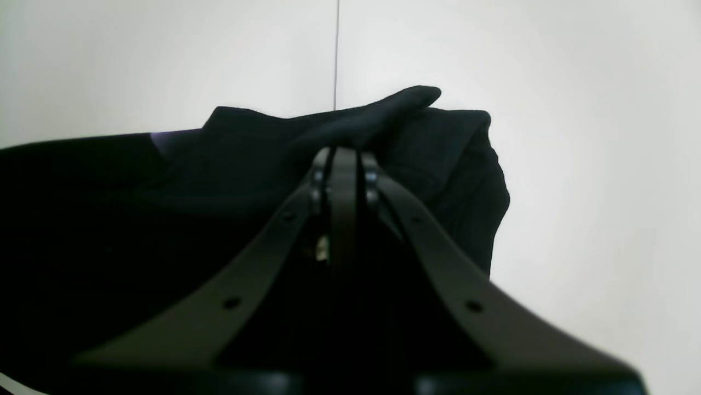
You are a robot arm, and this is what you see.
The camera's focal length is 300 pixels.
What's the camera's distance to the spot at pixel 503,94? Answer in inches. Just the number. 8.5
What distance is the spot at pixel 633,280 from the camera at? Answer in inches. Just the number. 8.1
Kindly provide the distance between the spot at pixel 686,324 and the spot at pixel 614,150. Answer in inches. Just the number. 5.1
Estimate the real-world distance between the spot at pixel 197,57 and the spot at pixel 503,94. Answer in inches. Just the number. 9.1
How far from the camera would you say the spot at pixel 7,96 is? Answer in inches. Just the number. 9.9
